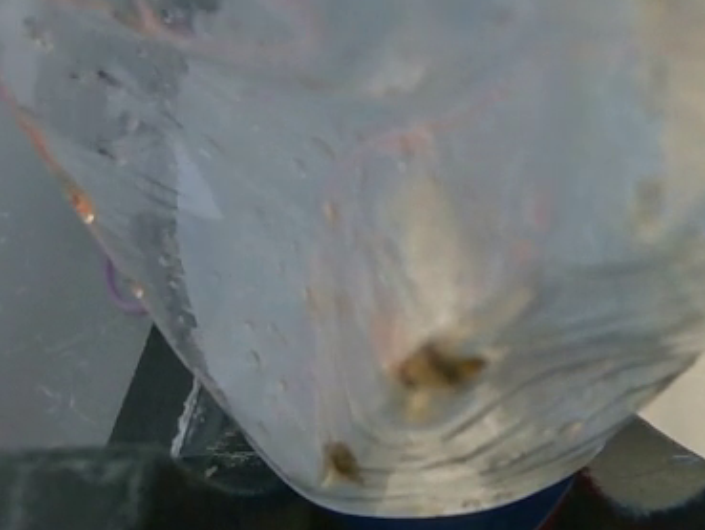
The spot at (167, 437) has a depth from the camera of 42.5 cm.
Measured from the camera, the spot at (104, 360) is 47.3 cm away.
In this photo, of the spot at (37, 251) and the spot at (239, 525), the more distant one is the spot at (37, 251).
